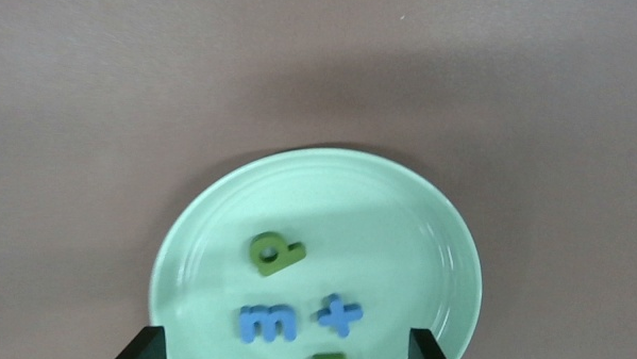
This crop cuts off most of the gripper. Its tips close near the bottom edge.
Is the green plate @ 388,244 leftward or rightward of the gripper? Right, I think.
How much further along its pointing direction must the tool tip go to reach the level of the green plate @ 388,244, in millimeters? Roughly 104 mm ahead of the tips.
